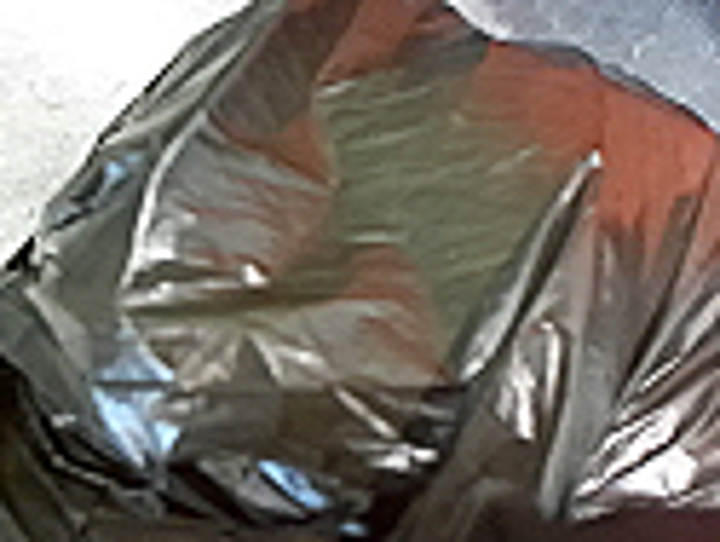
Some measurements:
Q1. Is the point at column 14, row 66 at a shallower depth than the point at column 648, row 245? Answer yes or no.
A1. no

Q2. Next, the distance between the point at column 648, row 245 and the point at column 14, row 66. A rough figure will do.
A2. 278 mm

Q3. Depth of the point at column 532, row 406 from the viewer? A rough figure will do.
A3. 123 mm

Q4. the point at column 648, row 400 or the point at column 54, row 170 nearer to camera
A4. the point at column 648, row 400

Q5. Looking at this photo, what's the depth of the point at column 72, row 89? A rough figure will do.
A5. 255 mm

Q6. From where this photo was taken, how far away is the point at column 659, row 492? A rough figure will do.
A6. 133 mm

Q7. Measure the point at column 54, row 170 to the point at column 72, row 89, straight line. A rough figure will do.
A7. 42 mm

